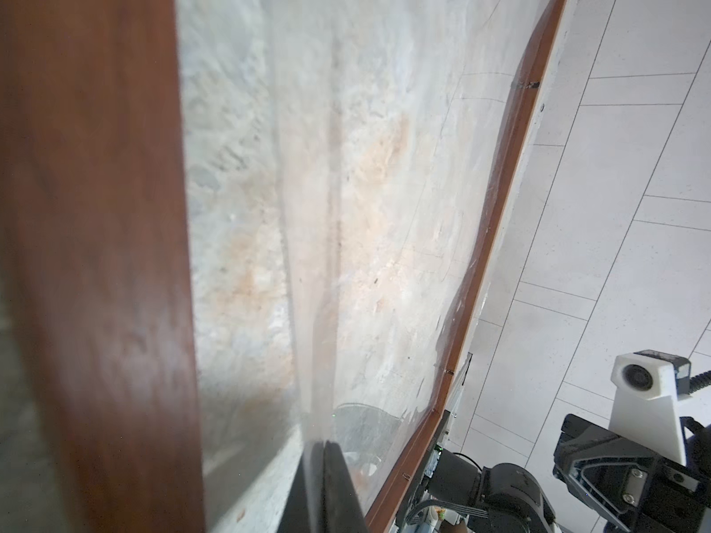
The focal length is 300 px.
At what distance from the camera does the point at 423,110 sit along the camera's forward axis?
0.12 meters

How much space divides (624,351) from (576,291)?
0.403 ft

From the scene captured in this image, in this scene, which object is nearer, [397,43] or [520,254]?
[397,43]

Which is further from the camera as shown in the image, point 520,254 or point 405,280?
point 520,254

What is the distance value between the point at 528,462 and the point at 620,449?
0.52 metres

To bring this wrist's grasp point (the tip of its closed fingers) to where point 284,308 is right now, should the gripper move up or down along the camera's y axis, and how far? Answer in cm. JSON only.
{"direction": "up", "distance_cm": 4.5}

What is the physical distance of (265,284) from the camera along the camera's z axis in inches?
2.59

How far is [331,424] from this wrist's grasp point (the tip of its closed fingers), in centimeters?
3.2

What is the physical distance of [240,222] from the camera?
5.5 centimetres

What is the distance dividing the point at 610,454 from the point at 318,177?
35.2 cm

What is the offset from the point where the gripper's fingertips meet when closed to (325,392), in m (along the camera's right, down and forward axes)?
(0.002, -0.011, 0.018)

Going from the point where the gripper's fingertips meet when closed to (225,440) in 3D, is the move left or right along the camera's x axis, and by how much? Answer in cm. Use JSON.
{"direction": "left", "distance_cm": 1.9}

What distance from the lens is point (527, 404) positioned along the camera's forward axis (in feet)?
2.25

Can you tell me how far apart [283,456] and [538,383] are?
2.377 feet

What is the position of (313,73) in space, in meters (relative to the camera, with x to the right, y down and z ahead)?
(-0.009, -0.037, 0.062)

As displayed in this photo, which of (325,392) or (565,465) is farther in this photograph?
(565,465)

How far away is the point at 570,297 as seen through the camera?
62.7cm

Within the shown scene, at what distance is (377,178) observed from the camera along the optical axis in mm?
98

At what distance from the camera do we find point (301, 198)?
2.69 inches

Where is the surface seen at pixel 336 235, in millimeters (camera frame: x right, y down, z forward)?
(-6, -8, 86)

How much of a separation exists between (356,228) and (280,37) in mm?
51

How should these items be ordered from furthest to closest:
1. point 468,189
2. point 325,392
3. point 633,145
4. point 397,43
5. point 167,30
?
point 633,145, point 468,189, point 325,392, point 397,43, point 167,30

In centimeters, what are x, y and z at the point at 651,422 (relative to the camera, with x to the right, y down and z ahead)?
(26.1, 13.1, 29.6)

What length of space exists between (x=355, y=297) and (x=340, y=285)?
14mm

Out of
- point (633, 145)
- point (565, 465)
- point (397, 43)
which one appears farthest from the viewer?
point (633, 145)

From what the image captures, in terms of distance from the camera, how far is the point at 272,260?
66mm

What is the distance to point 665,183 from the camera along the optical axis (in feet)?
1.80
